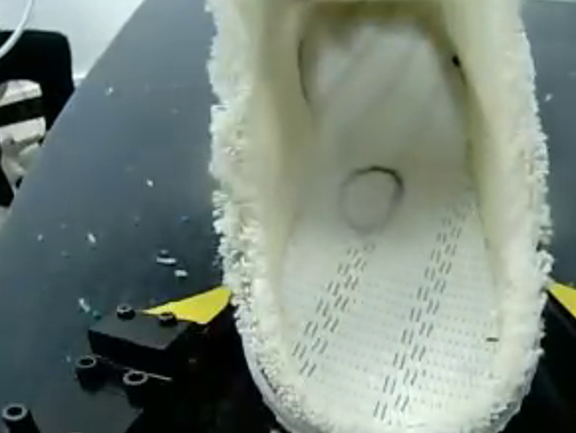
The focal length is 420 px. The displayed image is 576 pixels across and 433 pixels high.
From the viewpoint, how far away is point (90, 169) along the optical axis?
192mm

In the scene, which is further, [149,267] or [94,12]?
[94,12]

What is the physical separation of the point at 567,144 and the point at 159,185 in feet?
0.606

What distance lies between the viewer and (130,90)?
0.793ft

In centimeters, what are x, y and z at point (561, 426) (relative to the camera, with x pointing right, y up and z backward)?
(6.8, -6.2, -8.8)

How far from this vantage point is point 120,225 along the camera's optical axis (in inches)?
6.46

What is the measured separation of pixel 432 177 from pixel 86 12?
6.002 ft

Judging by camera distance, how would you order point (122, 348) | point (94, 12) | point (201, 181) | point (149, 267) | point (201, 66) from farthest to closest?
point (94, 12)
point (201, 66)
point (201, 181)
point (149, 267)
point (122, 348)

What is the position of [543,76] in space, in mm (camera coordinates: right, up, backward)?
(147, 79, -201)

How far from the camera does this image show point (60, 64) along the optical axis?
1.097 meters

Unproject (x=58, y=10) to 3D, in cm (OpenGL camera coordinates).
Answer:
(-106.9, 80.2, -149.0)

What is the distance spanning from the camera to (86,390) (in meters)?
0.070

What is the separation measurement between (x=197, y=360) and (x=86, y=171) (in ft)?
0.462

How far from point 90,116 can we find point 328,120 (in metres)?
0.154

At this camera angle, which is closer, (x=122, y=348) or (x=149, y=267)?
(x=122, y=348)

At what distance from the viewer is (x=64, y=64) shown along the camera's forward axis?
1.112m

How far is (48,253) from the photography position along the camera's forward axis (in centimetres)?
15.9

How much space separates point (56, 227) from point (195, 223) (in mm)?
70

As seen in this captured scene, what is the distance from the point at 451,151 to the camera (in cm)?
14.3

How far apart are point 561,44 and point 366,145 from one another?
0.640 ft

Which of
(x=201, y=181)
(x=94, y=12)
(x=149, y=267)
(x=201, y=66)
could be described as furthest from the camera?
(x=94, y=12)

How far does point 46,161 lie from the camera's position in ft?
0.667
